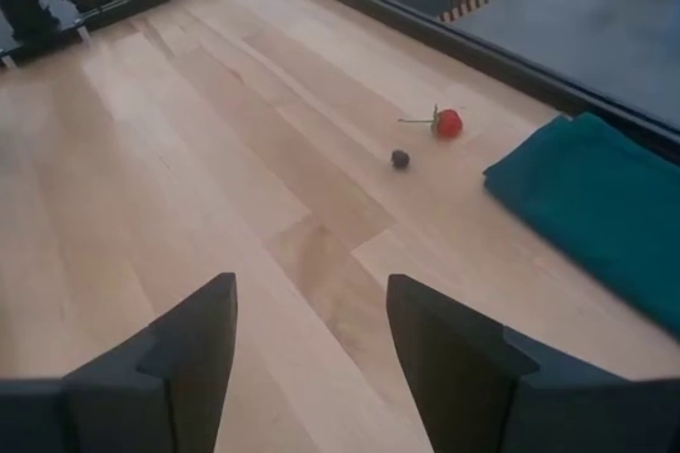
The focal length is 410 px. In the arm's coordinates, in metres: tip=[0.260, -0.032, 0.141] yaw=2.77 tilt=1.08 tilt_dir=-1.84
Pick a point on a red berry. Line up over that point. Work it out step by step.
Red berry: pixel (446, 122)
Spot straight below the gripper: (349, 436)
Error right in the picture ≈ 0.109 m
Error up in the picture ≈ 0.243 m
Picture right, in the arm's axes = (cos(yaw), sin(yaw)) = (cos(2.77), sin(2.77)) = (-0.932, 0.363)
Picture up, in the arm's axes = (-sin(yaw), cos(yaw)) = (-0.363, -0.932)
Move = error right × picture right + error up × picture up = 0.109 × (-0.932, 0.363) + 0.243 × (-0.363, -0.932) = (-0.190, -0.187) m
Target = tip + move = (0.260, -0.032) + (-0.190, -0.187) = (0.070, -0.219) m
Distance to move = √((-0.190)² + (-0.187)²) = 0.267 m
Lined up already (within 0.02 m)? 0.267 ≥ 0.02, so no
